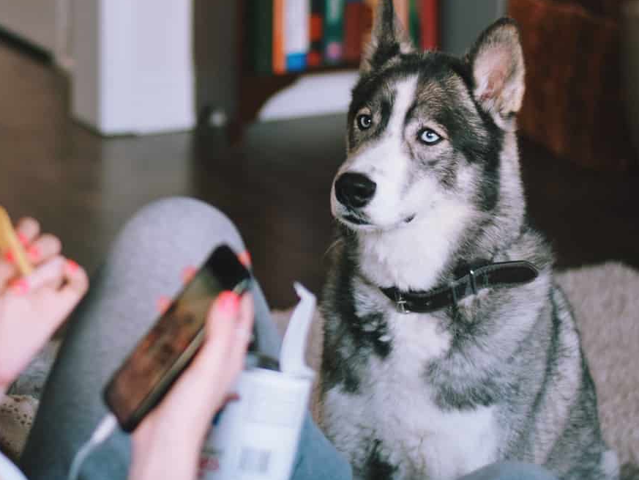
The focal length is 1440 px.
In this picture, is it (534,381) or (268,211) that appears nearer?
(534,381)

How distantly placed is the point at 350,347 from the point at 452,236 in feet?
0.69

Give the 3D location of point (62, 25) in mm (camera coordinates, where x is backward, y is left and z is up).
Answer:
(-4901, 879, 735)

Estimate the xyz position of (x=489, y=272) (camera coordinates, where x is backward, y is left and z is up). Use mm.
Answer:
(-1962, -229, -44)

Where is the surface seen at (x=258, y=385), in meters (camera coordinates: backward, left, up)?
(-1.18, 0.05, -0.12)

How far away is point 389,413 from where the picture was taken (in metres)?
1.95

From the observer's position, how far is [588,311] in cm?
319

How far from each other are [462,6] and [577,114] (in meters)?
0.70

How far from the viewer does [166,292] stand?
4.60 feet

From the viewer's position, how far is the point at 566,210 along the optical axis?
3.86m

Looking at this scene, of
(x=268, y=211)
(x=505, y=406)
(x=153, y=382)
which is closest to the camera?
(x=153, y=382)

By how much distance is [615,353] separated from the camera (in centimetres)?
298

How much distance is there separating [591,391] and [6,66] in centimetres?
333

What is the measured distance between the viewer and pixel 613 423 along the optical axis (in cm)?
268

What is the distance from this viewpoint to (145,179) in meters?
3.97

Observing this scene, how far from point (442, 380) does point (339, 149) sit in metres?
2.44

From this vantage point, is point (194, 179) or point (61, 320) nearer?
point (61, 320)

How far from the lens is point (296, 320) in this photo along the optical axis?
123 cm

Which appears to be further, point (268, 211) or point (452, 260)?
point (268, 211)

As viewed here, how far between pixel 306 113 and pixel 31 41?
1.15 metres

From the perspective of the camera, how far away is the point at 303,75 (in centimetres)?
440

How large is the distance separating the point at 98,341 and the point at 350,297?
2.36ft

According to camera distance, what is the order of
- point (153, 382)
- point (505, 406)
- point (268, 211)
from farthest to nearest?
point (268, 211) > point (505, 406) > point (153, 382)
